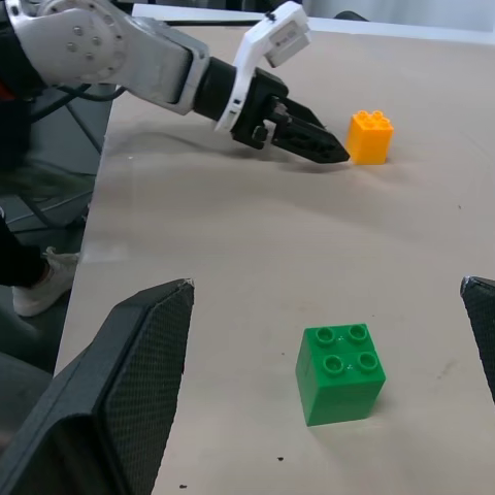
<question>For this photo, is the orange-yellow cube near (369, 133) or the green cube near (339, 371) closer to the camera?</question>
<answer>The green cube</answer>
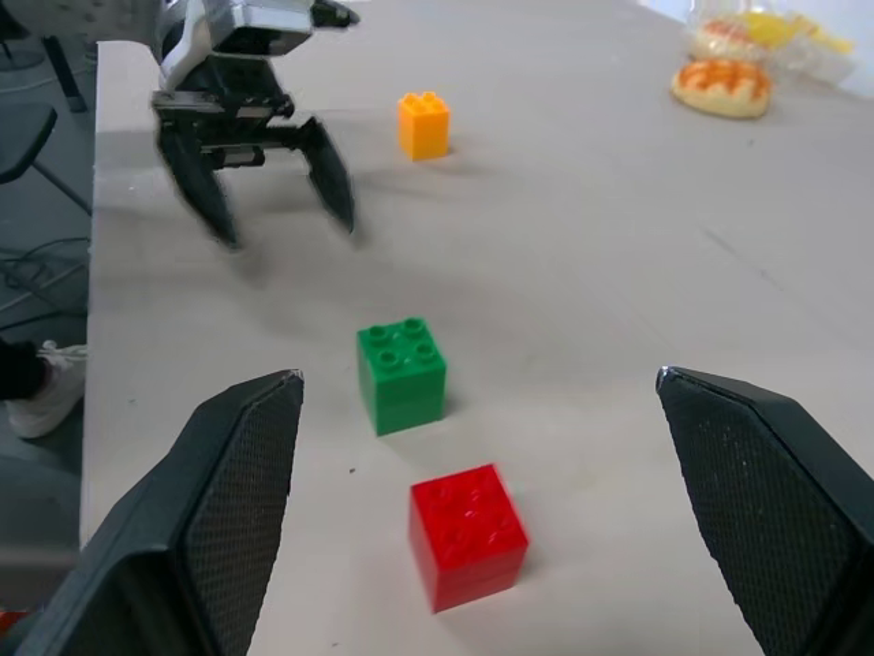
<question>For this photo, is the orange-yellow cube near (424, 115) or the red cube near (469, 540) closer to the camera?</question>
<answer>The red cube</answer>
